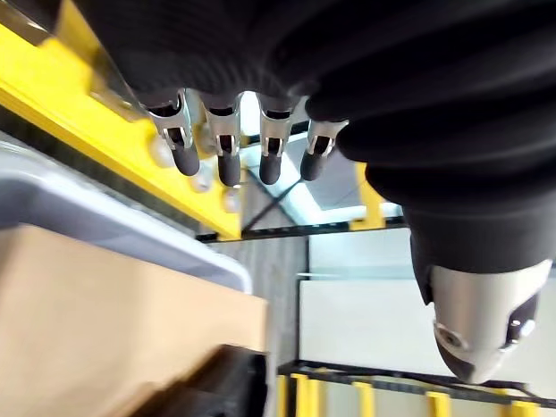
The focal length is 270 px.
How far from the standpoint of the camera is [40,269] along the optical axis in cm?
12.5

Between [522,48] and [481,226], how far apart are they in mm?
37

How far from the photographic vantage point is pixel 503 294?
0.247ft

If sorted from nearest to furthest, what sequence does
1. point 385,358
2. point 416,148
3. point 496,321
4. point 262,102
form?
1. point 416,148
2. point 496,321
3. point 262,102
4. point 385,358

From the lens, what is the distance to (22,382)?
11.4cm

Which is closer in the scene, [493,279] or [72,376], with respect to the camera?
[493,279]

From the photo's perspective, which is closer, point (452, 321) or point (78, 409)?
point (452, 321)

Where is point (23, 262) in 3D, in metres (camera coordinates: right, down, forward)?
(-0.111, 0.024, 0.120)

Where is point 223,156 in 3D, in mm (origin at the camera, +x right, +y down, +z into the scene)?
(-34, -32, 168)

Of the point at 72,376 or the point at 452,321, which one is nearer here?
the point at 452,321

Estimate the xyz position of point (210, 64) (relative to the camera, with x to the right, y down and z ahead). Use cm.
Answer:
(-1.7, -3.6, 7.0)

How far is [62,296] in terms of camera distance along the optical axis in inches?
5.17

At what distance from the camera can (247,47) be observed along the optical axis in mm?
61

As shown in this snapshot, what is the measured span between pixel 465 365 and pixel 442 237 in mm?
80

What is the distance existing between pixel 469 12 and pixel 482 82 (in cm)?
1.0

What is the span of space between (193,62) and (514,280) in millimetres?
102

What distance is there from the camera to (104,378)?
0.483 ft

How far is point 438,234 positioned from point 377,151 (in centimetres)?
2.8

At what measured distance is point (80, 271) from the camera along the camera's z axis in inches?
5.54

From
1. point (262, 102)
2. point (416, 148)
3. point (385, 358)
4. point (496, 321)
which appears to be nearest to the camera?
point (416, 148)

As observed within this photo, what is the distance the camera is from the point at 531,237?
0.059 m

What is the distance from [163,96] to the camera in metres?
0.093
